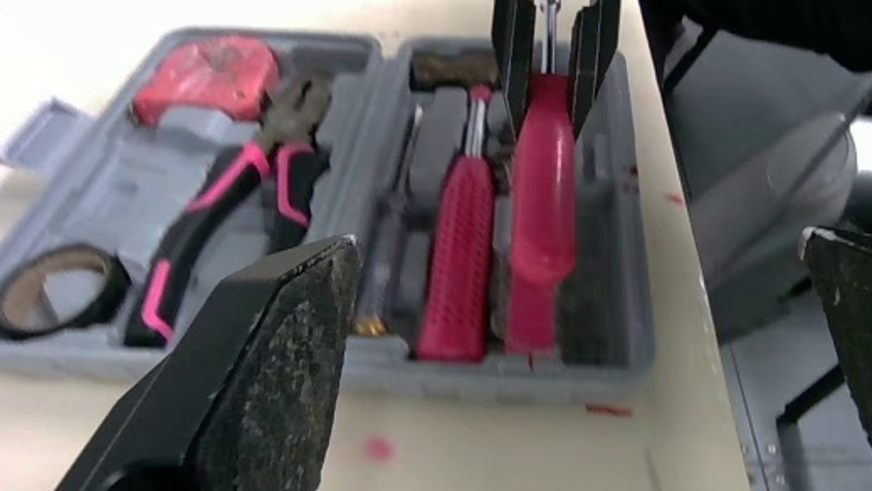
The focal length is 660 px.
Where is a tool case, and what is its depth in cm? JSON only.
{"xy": [123, 179], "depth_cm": 28.7}
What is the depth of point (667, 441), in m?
0.22
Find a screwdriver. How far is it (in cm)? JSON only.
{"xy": [451, 335], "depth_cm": 22.6}
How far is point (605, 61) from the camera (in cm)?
23.4
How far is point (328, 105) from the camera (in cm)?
31.5
